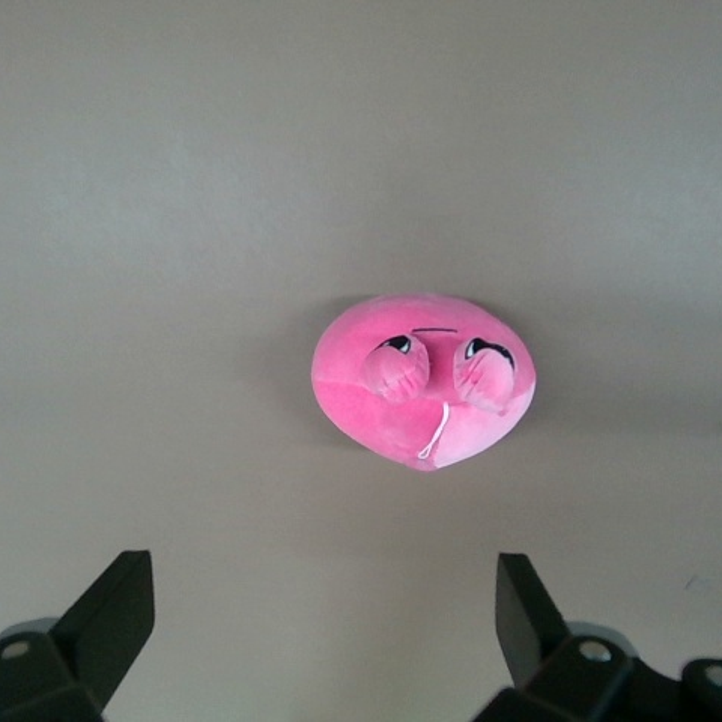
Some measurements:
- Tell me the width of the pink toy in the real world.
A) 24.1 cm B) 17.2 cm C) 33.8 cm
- B
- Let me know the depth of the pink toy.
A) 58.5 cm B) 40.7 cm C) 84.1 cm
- B
